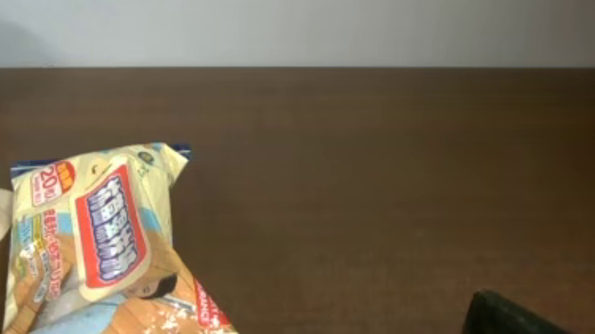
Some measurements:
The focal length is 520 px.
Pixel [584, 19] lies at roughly 0.702m from the camera.
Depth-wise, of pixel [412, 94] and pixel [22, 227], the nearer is pixel [22, 227].
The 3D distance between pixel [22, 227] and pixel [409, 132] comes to 0.368m.
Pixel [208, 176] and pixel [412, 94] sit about 0.290m from each other.
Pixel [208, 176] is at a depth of 0.429m.
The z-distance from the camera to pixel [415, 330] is 0.324m.
